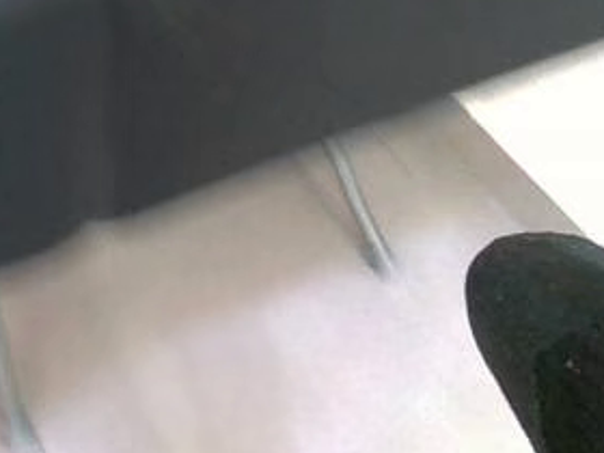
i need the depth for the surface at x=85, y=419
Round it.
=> 0.86 m.
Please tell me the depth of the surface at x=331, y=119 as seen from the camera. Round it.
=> 0.30 m.
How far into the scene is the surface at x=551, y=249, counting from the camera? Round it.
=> 0.10 m.
